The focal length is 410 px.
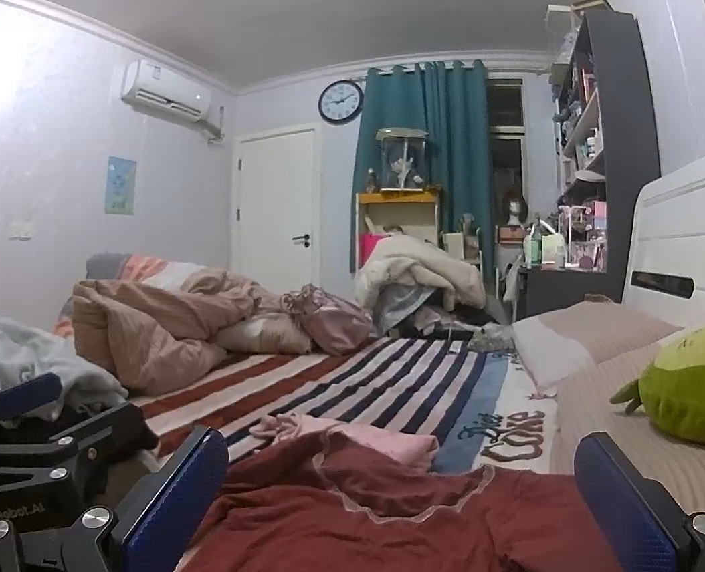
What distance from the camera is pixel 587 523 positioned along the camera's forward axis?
29.6 cm

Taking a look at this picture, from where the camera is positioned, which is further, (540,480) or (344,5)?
(344,5)

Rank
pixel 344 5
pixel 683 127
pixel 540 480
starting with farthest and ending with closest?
pixel 344 5, pixel 683 127, pixel 540 480

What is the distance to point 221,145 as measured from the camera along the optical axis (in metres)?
3.72

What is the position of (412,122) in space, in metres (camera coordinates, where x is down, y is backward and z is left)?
(-1.338, -3.150, -0.459)

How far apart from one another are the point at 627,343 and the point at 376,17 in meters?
2.84

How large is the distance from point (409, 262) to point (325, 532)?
67.71 inches

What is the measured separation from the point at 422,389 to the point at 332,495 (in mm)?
533

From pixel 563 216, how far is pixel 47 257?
3214mm

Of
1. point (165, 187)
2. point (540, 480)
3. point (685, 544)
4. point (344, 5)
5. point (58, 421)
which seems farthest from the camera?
point (165, 187)

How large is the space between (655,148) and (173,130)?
3375 millimetres

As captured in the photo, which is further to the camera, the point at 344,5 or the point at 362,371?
the point at 344,5

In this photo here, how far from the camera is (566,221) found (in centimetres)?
219.3

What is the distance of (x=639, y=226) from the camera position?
4.187 ft

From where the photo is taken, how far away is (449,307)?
7.009 ft

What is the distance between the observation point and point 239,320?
1.30m

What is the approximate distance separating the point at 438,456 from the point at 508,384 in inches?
17.42

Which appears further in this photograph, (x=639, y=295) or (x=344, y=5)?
(x=344, y=5)

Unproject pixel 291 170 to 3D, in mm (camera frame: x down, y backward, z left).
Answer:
(-1055, -3654, 566)

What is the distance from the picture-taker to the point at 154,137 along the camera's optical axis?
114.17 inches

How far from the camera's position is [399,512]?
447mm

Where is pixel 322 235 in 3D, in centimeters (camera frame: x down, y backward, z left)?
(-44.0, -357.9, 26.8)

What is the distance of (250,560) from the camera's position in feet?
1.17
